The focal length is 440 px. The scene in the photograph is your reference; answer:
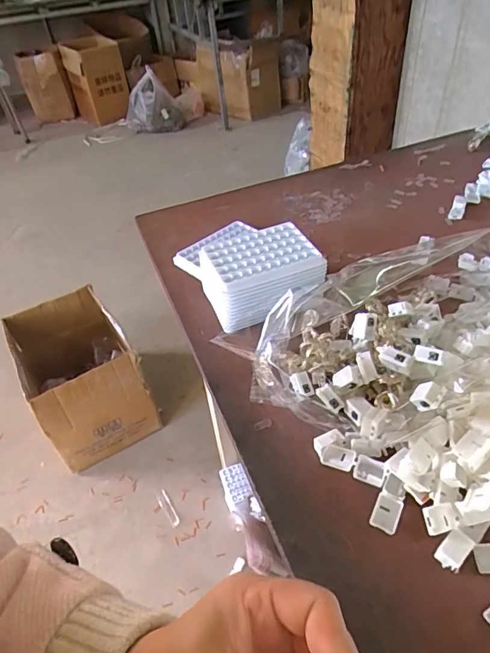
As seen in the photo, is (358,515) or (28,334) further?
(28,334)

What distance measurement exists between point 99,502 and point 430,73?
1.432m

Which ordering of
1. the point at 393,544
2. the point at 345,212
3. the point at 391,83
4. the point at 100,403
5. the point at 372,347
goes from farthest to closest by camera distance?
the point at 391,83
the point at 100,403
the point at 345,212
the point at 372,347
the point at 393,544

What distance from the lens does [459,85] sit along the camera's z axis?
110.7 cm

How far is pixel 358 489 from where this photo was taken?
1.226 ft

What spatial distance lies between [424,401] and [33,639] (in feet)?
0.982

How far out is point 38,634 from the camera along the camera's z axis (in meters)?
0.240

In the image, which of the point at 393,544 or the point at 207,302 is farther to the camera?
the point at 207,302

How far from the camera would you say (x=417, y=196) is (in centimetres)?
74.0

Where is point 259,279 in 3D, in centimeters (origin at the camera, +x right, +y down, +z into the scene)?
(1.7, -5.4, 50.8)

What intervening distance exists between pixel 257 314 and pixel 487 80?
3.074 ft

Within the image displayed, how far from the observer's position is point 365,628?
0.305 metres

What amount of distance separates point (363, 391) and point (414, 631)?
19.0 centimetres

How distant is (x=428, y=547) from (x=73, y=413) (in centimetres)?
94.6

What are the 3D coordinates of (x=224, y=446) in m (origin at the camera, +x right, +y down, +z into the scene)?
(-0.047, 0.272, 1.002)

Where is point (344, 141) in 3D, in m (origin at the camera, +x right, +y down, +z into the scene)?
(0.311, -0.579, 1.379)

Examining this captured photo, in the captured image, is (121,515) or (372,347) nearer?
(372,347)

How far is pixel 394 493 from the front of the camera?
1.206 feet

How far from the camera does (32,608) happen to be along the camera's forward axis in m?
0.256

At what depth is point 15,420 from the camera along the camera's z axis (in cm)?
137.5

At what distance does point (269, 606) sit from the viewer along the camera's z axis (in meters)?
0.208

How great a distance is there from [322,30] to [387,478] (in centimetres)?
137.3

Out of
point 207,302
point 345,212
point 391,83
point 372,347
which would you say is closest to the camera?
point 372,347
